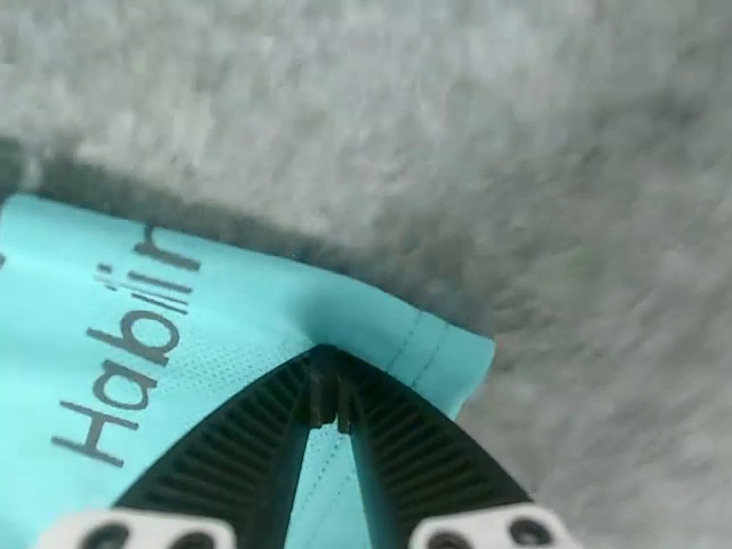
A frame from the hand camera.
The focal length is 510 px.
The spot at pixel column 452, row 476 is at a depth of 8.8 cm.
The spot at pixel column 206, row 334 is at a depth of 11.4 cm.
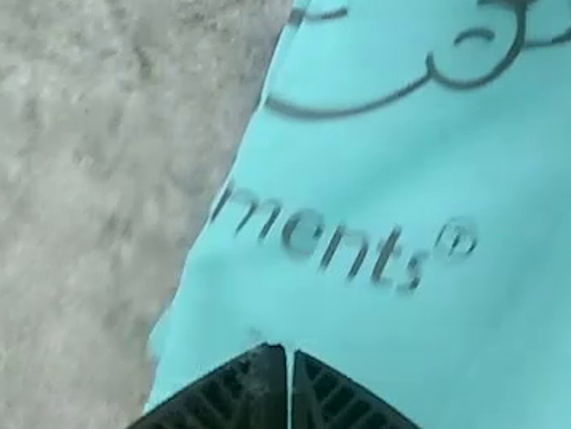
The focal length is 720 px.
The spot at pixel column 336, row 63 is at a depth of 18.1 cm.
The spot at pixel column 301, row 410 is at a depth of 12.1 cm.
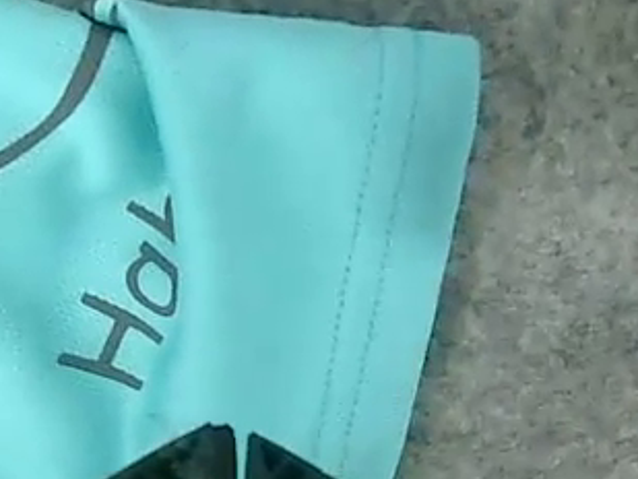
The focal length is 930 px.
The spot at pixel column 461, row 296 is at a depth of 19.1 cm.
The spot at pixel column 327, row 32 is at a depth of 16.4 cm.
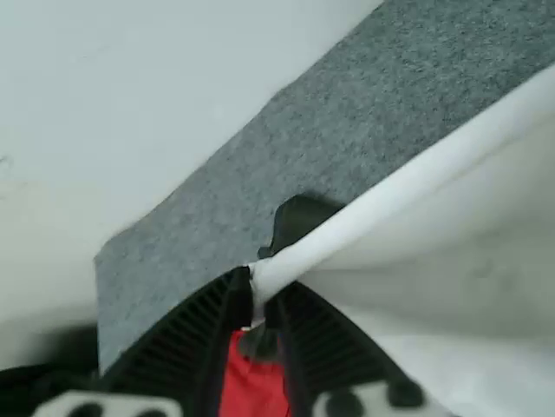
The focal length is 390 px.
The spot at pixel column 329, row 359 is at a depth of 9.0 cm.
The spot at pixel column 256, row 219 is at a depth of 41.4 cm.
